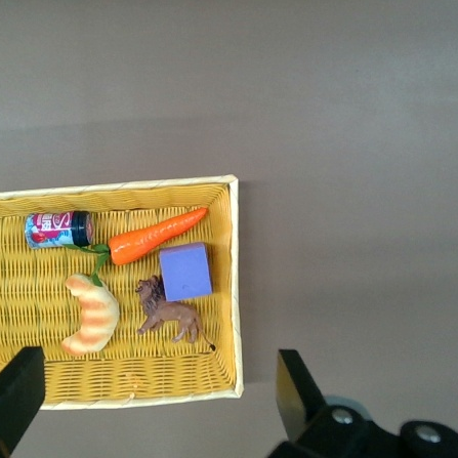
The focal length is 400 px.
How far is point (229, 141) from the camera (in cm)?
55.1
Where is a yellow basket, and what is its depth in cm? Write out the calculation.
Pixel: (7, 301)
Opposite edges: (82, 186), (99, 407)
Size in the image = √((99 - 82)² + (407 - 186)²) = 222 px
Actual size ≈ 29.1 cm
Distance = focal length × actual size / size in the image = 400 × 29.1 / 222 = 52.4 cm
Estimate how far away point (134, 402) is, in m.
0.52
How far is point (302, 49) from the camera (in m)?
0.54
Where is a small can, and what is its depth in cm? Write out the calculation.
Pixel: (64, 227)
Opposite edges: (24, 231), (92, 227)
Size in the image = √((92 - 24)² + (231 - 227)²) = 68 px
Actual size ≈ 8.5 cm
Distance = focal length × actual size / size in the image = 400 × 8.5 / 68 = 50.0 cm
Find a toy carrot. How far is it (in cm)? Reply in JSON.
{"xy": [132, 245], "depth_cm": 52.7}
